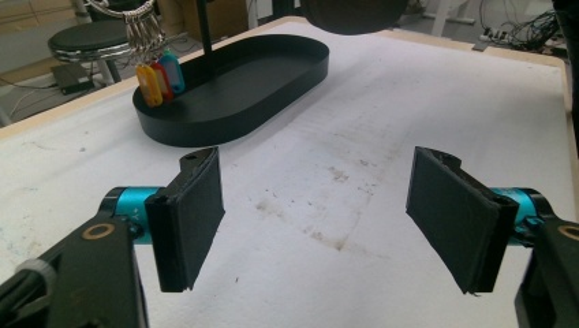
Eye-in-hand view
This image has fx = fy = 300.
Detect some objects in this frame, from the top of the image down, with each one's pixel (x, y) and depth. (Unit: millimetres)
black round stool: [103, 40], 958 mm
colorful key tag: [171, 64], 339 mm
cardboard box: [43, 67], 1947 mm
colorful key tag: [146, 78], 322 mm
colorful key tag: [165, 89], 345 mm
black oval tray: [230, 93], 392 mm

